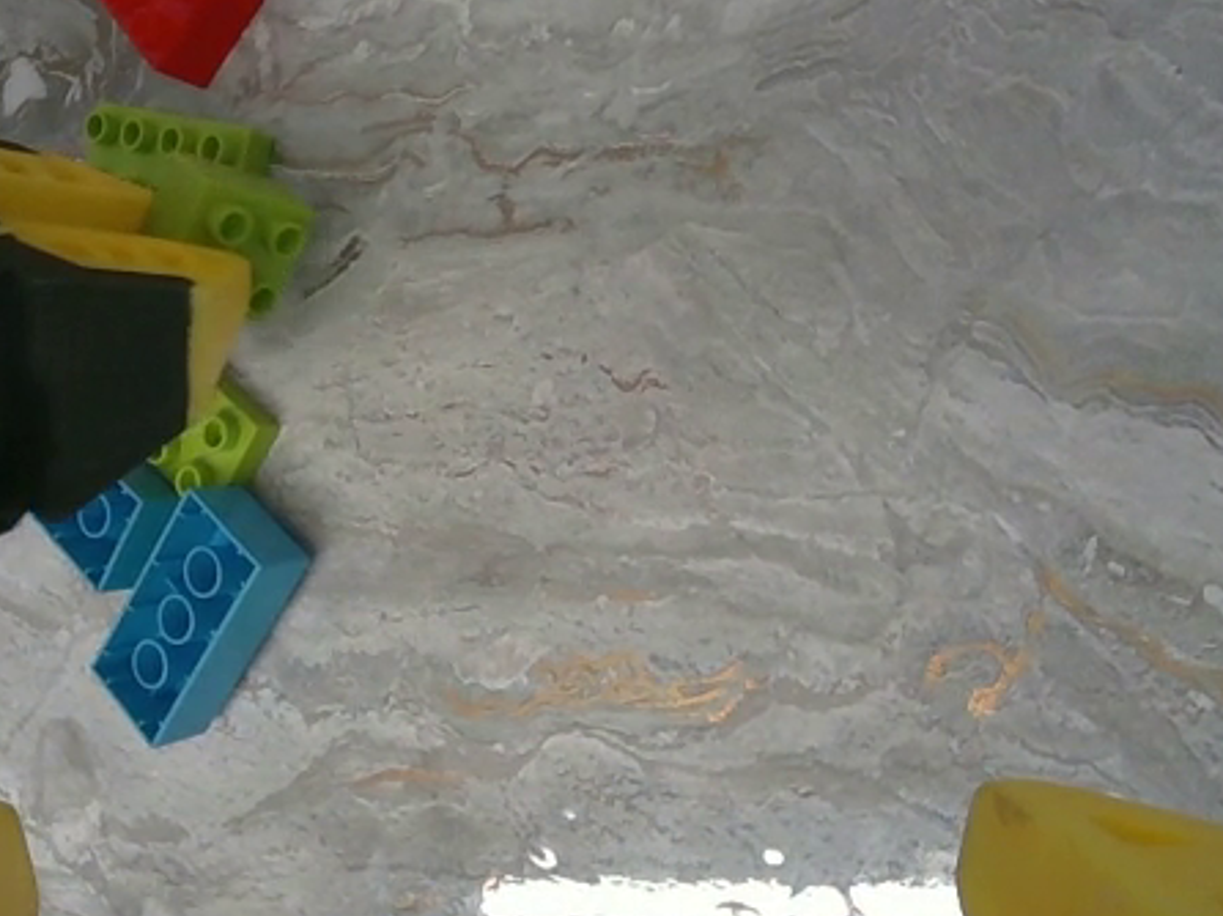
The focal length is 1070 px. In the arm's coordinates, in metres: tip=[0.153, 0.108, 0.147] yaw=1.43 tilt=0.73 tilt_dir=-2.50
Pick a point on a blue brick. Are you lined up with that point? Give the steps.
Blue brick: at (215, 588)
Spot straight below the gripper: (867, 638)
Gap right in the image: about -0.152 m
Gap up in the image: about 0.007 m
Image right, in the arm's axes = (cos(yaw), sin(yaw)) = (cos(1.43), sin(1.43)) = (0.140, 0.990)
Image up, in the arm's axes = (-sin(yaw), cos(yaw)) = (-0.990, 0.140)
Move = gap right * image right + gap up * image up = -0.152 * (0.140, 0.990) + 0.007 * (-0.990, 0.140) = (-0.028, -0.149) m
New position = tip + move = (0.153, 0.108) + (-0.028, -0.149) = (0.125, -0.041) m
Distance to move = sqrt((-0.028)^2 + (-0.149)^2) = 0.152 m
Lined up (within 0.02 m)? 0.152 >= 0.02, so no
